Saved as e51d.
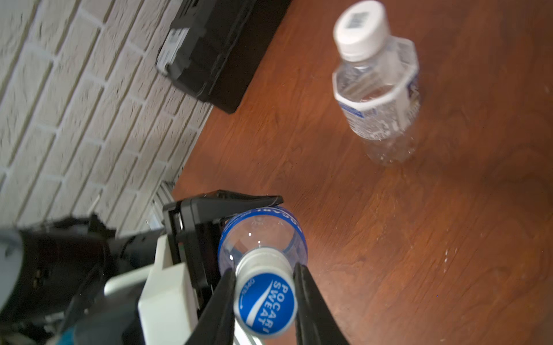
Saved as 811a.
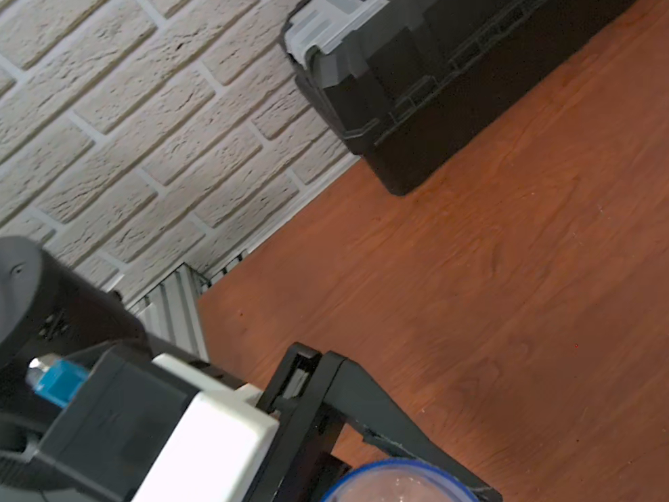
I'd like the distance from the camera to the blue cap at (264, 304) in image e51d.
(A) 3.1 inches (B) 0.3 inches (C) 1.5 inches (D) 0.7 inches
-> (A)
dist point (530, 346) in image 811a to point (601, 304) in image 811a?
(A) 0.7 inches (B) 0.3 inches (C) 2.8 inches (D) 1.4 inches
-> (C)
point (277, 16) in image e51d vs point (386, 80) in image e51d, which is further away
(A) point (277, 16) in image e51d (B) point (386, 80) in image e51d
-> (A)
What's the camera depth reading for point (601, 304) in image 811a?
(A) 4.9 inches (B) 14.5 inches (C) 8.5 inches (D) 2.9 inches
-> (B)
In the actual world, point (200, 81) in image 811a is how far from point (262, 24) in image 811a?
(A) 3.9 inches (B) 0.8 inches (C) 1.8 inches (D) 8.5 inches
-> (A)
